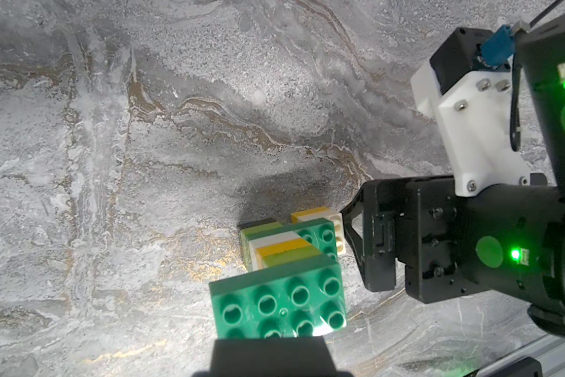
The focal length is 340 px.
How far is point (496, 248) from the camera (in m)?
0.178
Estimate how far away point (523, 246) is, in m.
0.164
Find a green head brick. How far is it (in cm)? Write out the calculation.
Location: (281, 300)
Edges: (214, 316), (342, 288)
Apparent size = sqrt((342 - 214)**2 + (316 - 288)**2) = 131 px
Physical size ~ 6.2 cm
Distance = focal length * physical size / apparent size = 340 * 6.2 / 131 = 16.1 cm
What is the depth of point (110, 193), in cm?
25.7
